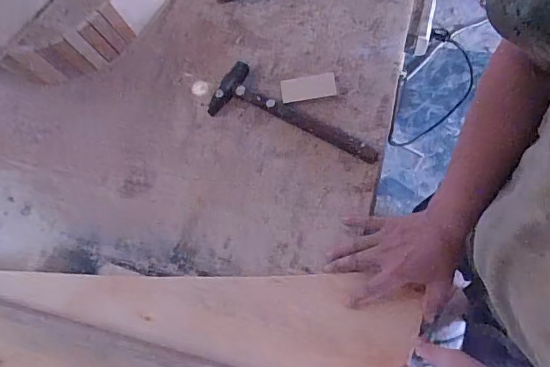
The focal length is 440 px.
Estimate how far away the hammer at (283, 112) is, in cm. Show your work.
Opposite edges: (209, 100), (379, 152)
Real span parallel to the image plane ~ 28.1 cm
Span in pixels = sqrt((379 - 209)**2 + (152 - 100)**2) = 178 px
Depth = focal length * real span / span in pixels = 440 * 28.1 / 178 = 69.5 cm
